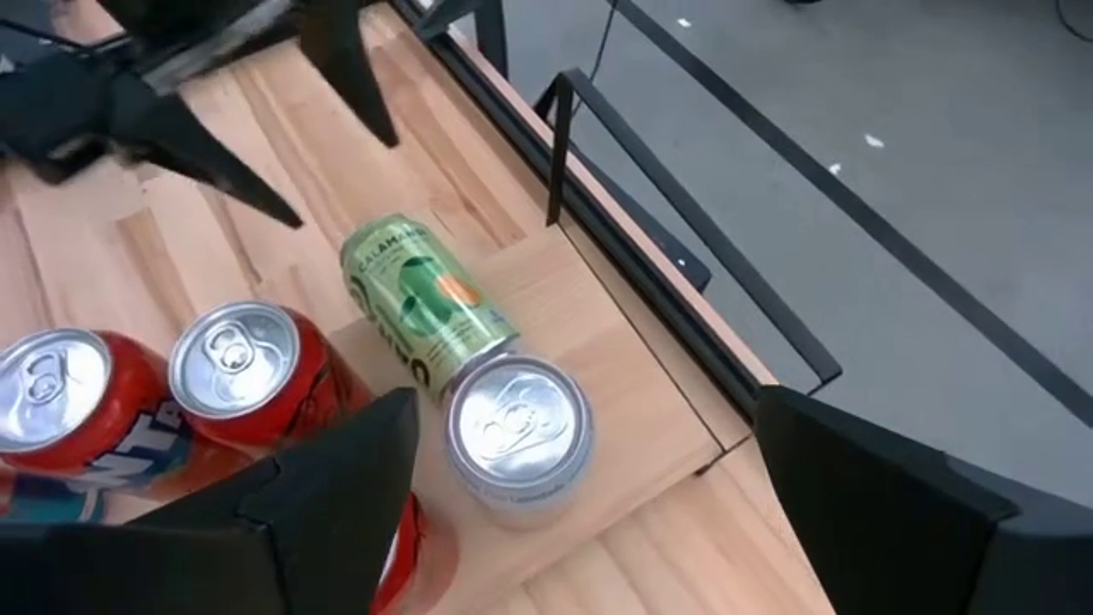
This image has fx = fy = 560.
If the red can located at (96, 433) started tipping sideways toward the silver can located at (518, 441), which side of the red can located at (96, 433), left or right as the camera sees it, would need a brace? Answer in JSON.
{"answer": "right"}

If a visual-servo error is the red can located at (96, 433)'s pixel position minus the silver can located at (518, 441)'s, does the x part of that error point left or right? Answer in JSON.
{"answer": "left"}

If you swept your gaze across the photo from one side edge to the other, which edge, left or right, should you start from to reach the silver lid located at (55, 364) as late as possible? Answer in JSON.
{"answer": "right"}

